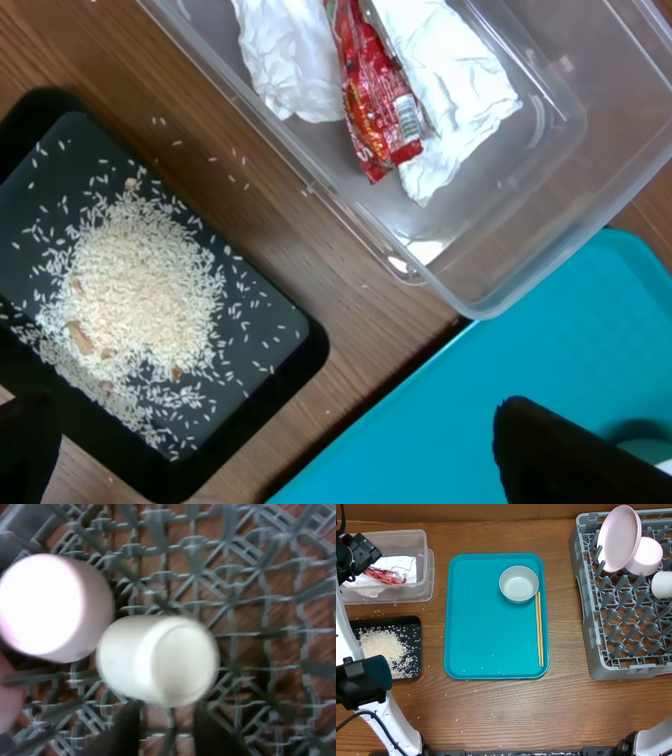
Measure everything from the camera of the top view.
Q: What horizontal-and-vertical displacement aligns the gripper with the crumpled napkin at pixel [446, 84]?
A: right 11.6 cm, then up 3.9 cm
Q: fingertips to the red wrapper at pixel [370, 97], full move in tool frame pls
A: right 6.2 cm, then up 3.1 cm, then forward 25.6 cm
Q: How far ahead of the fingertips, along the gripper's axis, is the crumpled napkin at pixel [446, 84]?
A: 26.5 cm
